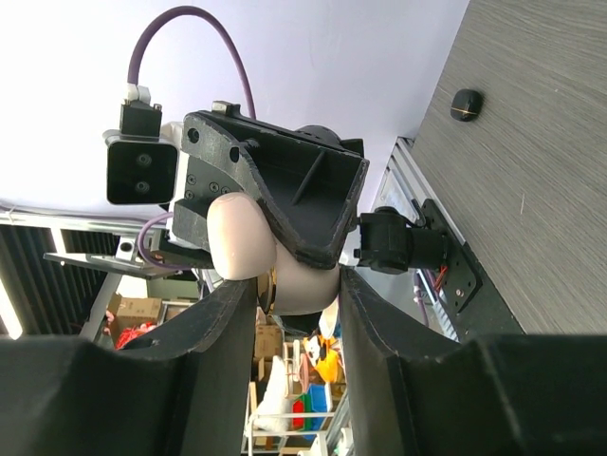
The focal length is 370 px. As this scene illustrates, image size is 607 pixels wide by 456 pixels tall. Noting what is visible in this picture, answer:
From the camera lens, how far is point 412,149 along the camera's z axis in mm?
726

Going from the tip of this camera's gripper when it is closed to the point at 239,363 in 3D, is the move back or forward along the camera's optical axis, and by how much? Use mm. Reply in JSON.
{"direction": "back", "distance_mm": 47}

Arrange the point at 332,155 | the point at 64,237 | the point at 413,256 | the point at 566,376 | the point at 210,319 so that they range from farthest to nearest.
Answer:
the point at 64,237 > the point at 413,256 > the point at 332,155 > the point at 210,319 > the point at 566,376

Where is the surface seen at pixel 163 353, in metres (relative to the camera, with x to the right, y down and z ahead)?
(-0.023, 0.021, 0.061)

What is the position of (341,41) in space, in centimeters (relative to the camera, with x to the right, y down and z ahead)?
(6.6, -33.0, 65.6)

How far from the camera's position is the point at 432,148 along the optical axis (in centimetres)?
64.7

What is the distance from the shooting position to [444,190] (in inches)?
23.46

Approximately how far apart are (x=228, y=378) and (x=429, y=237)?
20.01 inches

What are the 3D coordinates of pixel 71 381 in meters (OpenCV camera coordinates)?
(-0.022, 0.015, 0.035)

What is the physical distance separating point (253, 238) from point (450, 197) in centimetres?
51.4

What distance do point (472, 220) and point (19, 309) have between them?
3.493m

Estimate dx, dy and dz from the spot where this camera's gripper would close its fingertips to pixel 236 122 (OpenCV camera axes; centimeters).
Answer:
(-3.3, -7.3, 4.4)

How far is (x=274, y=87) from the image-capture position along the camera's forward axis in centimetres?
70.2

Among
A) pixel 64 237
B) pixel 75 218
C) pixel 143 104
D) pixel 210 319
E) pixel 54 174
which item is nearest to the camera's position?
pixel 210 319

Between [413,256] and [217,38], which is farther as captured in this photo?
[217,38]

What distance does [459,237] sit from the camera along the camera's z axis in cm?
54.3

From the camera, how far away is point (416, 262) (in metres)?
0.554

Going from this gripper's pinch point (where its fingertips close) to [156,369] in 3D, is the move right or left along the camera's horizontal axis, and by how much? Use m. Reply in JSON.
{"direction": "left", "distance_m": 0.016}

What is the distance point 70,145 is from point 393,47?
0.648 metres

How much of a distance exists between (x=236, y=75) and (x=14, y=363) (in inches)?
27.78

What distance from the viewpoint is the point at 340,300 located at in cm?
13.4

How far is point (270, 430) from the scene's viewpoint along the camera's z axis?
3.033 metres

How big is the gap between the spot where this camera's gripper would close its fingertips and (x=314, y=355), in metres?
3.193

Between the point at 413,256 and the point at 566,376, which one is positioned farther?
the point at 413,256

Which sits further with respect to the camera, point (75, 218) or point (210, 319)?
point (75, 218)

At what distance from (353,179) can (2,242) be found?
3223 mm

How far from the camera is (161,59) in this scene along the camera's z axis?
643mm
